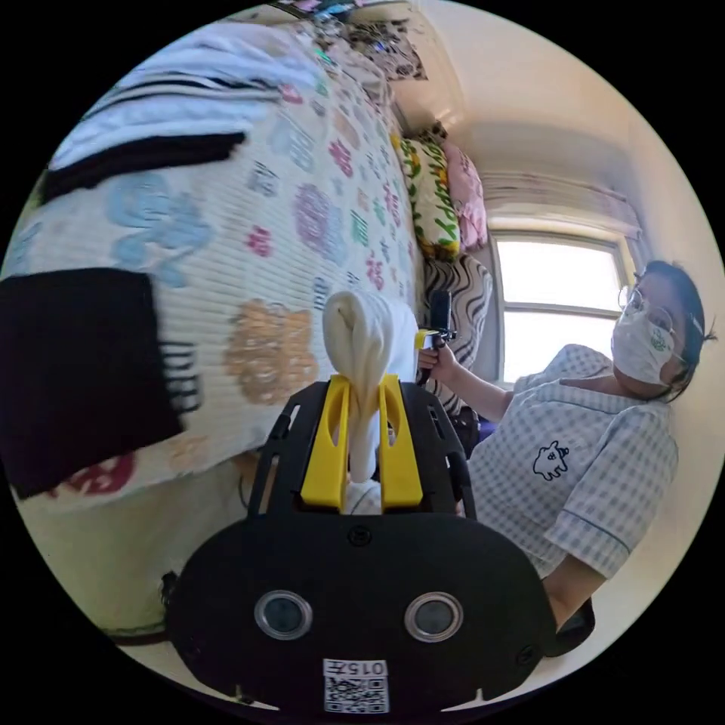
1. Depth of the spot at pixel 405,544 from the viewer? Answer in a sentence.
The depth is 4.3 cm.
2. How far off is the spot at pixel 399,540 from whoever took this picture? Answer in a sentence.
Its depth is about 4.4 cm.
3. Give the depth of the spot at pixel 470,532 relative to the camera. Answer in a sentence.
It's about 4.4 cm away.
4. How far are the spot at pixel 470,532 and the spot at pixel 405,544 from each other? Tell me briefly.
Best guess: 1.8 cm.
5. From this vantage point, how far off is the spot at pixel 408,526? Tell me briefly.
4.7 cm, roughly.
6. From the spot at pixel 408,526, how far is the spot at pixel 399,540? Tell me briefly.
Close to 0.5 cm.
